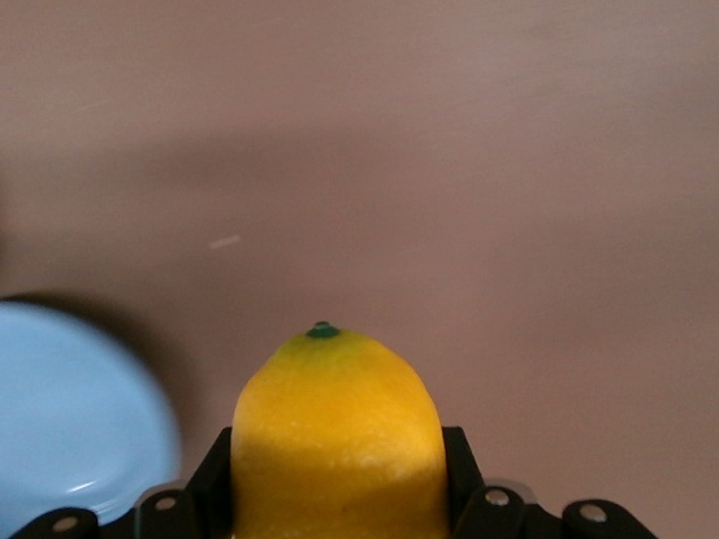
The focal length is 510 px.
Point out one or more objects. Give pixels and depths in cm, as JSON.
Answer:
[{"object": "lemon", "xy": [337, 417], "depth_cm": 11.4}]

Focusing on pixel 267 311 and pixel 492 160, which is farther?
pixel 267 311

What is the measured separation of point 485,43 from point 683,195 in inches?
6.05

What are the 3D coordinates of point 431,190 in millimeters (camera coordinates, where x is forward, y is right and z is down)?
(302, 43, -48)

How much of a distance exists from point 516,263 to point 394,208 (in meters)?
0.09

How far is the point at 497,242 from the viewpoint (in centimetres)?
31.2

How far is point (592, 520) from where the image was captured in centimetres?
10.0

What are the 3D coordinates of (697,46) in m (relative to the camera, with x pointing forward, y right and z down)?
(0.274, 0.191, -0.126)

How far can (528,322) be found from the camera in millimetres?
328

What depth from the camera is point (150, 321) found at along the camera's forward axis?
0.33 metres

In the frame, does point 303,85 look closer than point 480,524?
No

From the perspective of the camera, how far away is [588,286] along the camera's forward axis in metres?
0.32

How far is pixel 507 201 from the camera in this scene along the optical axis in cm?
30.4

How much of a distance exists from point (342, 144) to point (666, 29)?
0.633 feet

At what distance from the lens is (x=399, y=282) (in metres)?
0.32

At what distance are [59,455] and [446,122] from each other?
0.34m

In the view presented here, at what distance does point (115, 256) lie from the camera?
1.046 feet

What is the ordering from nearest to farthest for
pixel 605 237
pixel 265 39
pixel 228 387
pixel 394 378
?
pixel 394 378, pixel 265 39, pixel 605 237, pixel 228 387
